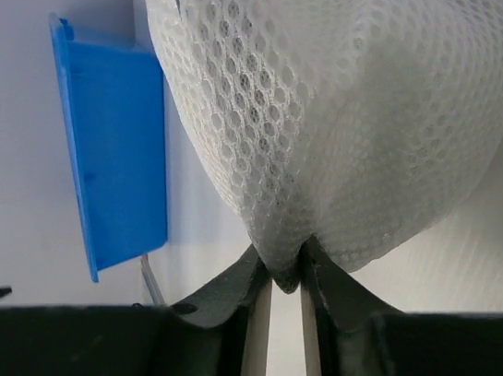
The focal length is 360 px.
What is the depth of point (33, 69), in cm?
65.7
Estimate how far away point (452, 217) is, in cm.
15.3
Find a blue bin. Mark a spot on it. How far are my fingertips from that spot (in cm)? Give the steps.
Where the fingertips would meet: pixel (286, 237), depth ≈ 14.9 cm
Blue bin: pixel (109, 78), depth ≈ 47.8 cm
Forward = object depth − fingertip depth = 47.8 − 14.9 = 32.9 cm
Right of the fingertips ≈ -24.4 cm
Down from the fingertips ≈ -16.6 cm
Distance = √(forward² + right² + down²) = √(32.9² + (-24.4)² + (-16.6)²) = 44.2 cm
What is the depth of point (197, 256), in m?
0.50
